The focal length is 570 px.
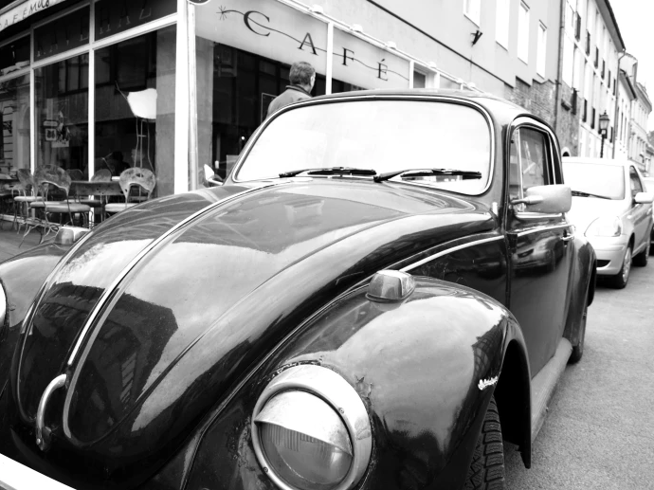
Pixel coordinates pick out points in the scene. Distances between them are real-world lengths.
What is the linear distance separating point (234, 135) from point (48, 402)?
6395mm

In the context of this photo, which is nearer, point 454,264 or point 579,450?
point 454,264

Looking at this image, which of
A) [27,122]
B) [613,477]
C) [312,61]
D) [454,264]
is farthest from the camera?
[27,122]

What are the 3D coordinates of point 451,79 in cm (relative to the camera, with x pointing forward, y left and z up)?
(1266, -276, 368)

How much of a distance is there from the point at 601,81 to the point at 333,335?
35478 mm

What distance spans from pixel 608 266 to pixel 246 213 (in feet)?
19.3

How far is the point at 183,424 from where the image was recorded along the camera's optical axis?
1.30 m

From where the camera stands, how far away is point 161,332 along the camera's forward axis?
1422mm

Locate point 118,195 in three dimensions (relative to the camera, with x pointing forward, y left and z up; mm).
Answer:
(7868, 2869, 677)

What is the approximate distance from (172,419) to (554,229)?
7.60 feet

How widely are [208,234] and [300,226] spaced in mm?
281

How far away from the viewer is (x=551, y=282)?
9.41ft

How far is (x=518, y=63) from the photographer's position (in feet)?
56.5

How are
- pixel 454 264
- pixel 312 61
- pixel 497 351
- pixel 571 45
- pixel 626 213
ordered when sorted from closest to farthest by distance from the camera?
pixel 497 351 < pixel 454 264 < pixel 626 213 < pixel 312 61 < pixel 571 45

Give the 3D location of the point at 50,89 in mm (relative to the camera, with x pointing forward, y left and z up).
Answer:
(9356, 4517, 2541)

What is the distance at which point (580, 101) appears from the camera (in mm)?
26240

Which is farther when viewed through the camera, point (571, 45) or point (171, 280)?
point (571, 45)

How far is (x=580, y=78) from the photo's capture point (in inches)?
1035

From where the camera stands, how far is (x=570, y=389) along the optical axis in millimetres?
3483

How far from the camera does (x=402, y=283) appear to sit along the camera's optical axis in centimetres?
152

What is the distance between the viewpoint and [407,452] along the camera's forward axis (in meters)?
1.18

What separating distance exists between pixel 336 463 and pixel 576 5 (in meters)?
27.2

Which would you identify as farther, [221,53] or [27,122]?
[27,122]
